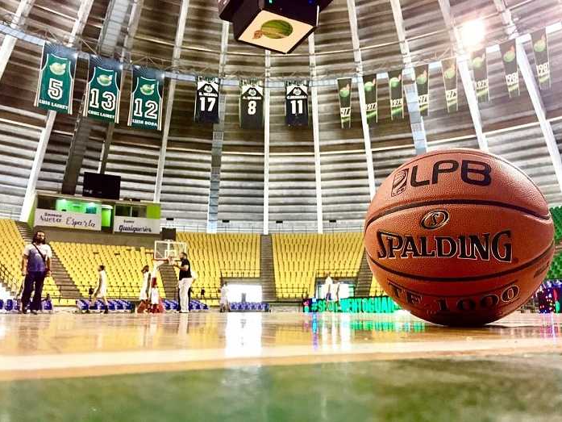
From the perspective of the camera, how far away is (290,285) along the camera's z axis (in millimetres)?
26125

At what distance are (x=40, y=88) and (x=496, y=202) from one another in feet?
59.5

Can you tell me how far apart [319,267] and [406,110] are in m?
9.38

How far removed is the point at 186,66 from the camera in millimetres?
23793

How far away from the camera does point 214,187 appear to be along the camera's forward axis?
26.9 meters

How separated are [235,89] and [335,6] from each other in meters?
6.56

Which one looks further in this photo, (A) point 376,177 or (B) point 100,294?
(A) point 376,177

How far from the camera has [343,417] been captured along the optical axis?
2.10 ft

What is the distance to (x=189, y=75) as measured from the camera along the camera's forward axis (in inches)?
966

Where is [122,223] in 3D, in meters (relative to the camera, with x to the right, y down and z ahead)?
(-8.19, 0.67, 25.40)

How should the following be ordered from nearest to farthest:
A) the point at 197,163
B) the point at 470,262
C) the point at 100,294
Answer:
the point at 470,262 < the point at 100,294 < the point at 197,163

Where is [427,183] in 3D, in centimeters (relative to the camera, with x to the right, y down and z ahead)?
(97, -18, 323)

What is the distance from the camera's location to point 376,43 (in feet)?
75.9

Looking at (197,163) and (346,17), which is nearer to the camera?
(346,17)

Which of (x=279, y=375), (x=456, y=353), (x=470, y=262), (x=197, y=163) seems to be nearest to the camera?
(x=279, y=375)

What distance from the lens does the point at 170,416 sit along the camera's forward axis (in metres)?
0.62

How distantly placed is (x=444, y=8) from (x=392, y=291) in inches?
821

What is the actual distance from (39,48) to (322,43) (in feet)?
42.0

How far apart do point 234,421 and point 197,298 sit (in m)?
24.3

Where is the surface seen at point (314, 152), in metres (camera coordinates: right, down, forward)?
(1.84, -3.16, 26.66)

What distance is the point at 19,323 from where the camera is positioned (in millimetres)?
4065

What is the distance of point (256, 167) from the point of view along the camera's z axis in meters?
27.1
